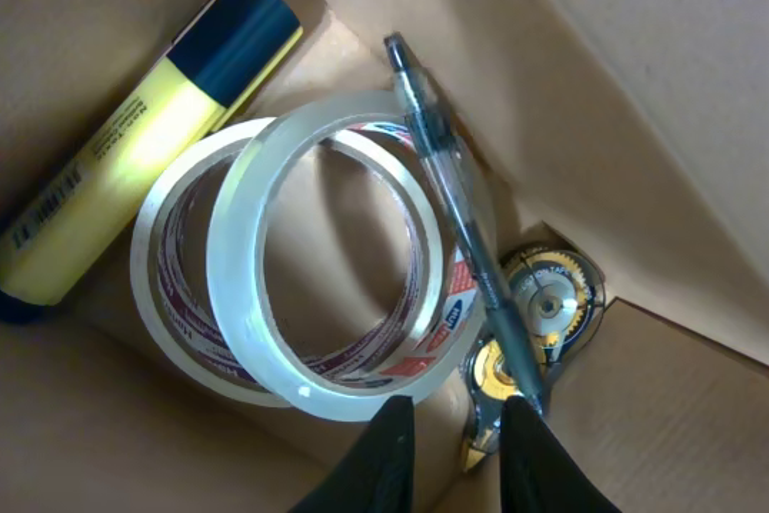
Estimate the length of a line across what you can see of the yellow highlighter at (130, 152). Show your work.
Physical size ≈ 2.0 cm
Edges: (102, 126), (157, 176)
Size in the image = √((157 − 102)² + (176 − 126)²) = 74 px
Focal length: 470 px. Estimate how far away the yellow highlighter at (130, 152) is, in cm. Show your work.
Distance from the camera = focal length × physical size ÷ size in the image = 470 × 2.0 ÷ 74 = 12.7 cm
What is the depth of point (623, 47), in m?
0.076
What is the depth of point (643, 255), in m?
0.133
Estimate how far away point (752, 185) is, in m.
0.090
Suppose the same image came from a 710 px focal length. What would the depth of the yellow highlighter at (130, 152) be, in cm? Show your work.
Distance from the camera = focal length × physical size ÷ size in the image = 710 × 2.0 ÷ 74 = 19.2 cm
